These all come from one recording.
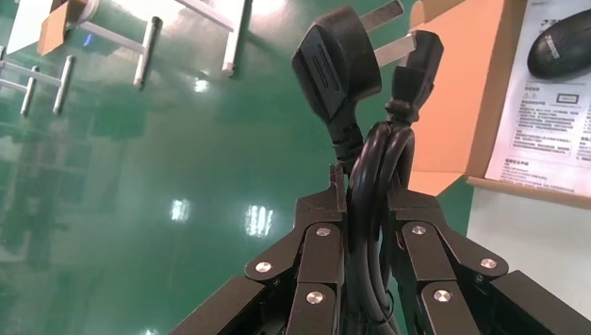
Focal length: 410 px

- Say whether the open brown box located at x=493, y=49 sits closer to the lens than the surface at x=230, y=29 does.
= Yes
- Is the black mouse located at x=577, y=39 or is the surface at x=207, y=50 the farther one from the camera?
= surface at x=207, y=50
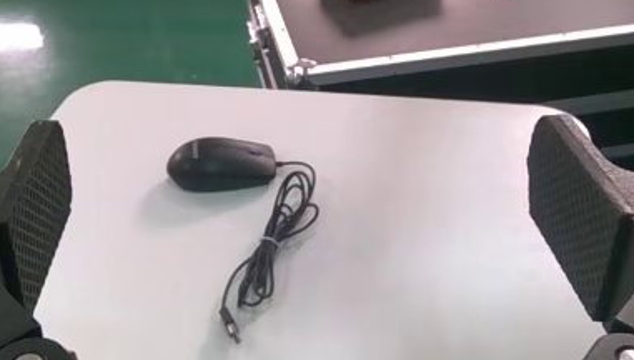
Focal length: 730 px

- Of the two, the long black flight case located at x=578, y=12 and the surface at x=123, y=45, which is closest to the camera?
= long black flight case located at x=578, y=12
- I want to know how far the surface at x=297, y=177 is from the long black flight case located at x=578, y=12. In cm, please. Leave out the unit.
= 104.6
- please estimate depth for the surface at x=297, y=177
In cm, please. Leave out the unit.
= 72.5
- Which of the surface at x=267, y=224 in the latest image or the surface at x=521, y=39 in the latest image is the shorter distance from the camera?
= surface at x=267, y=224 in the latest image
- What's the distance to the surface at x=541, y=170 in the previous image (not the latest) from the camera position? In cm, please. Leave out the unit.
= 43.4
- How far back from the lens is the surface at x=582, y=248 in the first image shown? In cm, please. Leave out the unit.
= 39.7
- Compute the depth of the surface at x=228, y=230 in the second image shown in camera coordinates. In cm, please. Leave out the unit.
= 67.2
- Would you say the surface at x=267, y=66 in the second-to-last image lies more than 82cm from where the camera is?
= Yes
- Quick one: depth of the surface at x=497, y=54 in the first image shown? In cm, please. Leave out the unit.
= 45.7
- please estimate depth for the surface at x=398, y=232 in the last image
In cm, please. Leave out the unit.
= 67.5
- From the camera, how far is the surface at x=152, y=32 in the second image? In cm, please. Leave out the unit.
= 267.6
